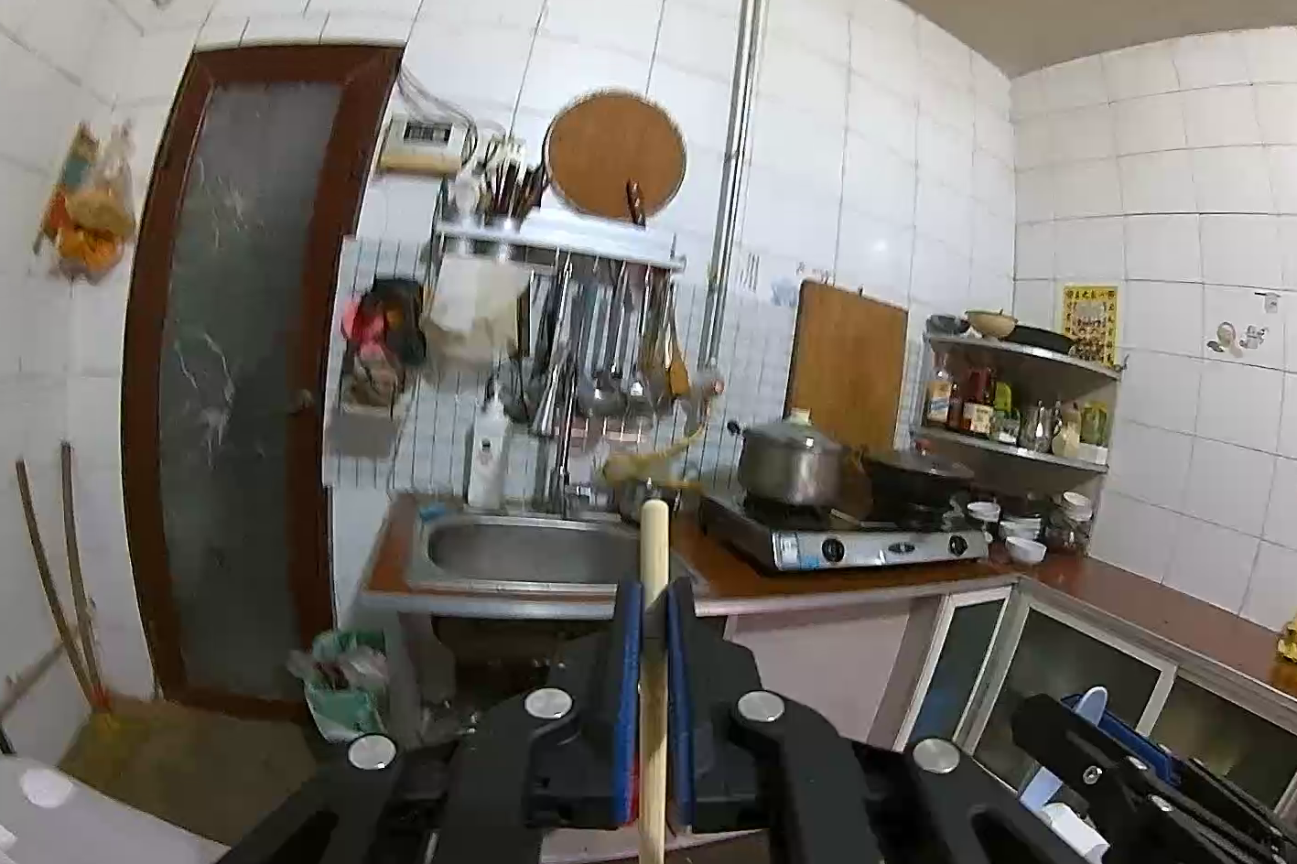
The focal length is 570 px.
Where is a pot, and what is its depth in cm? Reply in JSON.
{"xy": [792, 462], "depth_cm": 118.0}
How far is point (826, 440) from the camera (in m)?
1.186
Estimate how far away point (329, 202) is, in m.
1.094
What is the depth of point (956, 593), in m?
1.182
